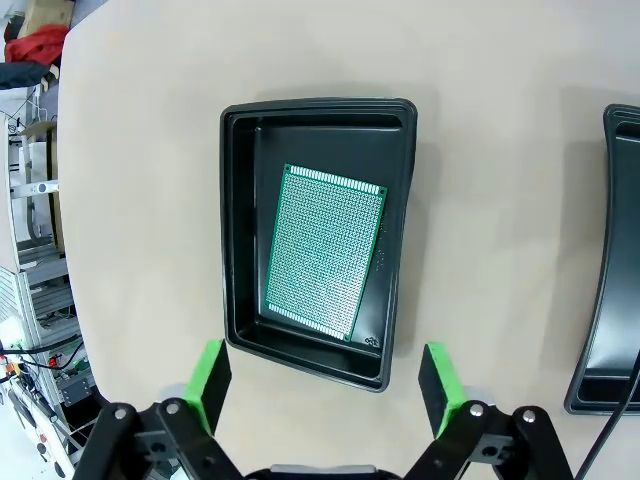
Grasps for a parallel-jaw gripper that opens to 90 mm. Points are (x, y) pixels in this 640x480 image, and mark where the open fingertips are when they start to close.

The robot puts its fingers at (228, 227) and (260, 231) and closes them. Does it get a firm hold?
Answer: Yes

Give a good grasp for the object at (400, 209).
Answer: [[363, 263], [439, 276]]

